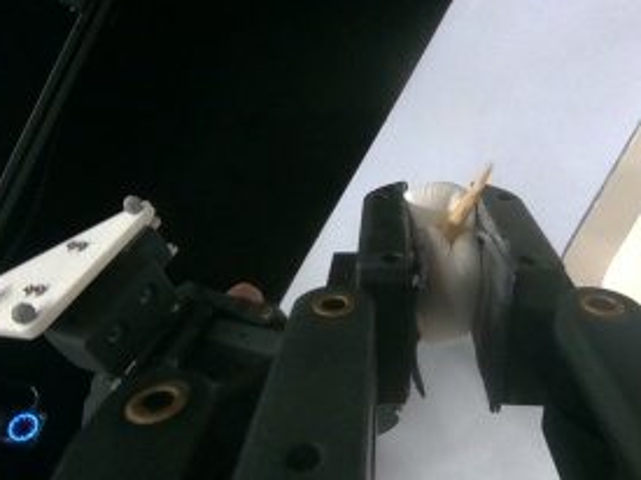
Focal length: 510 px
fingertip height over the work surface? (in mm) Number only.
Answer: 110
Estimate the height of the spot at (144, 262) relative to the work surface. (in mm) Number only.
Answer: 151
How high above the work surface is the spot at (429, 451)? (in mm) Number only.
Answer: 0
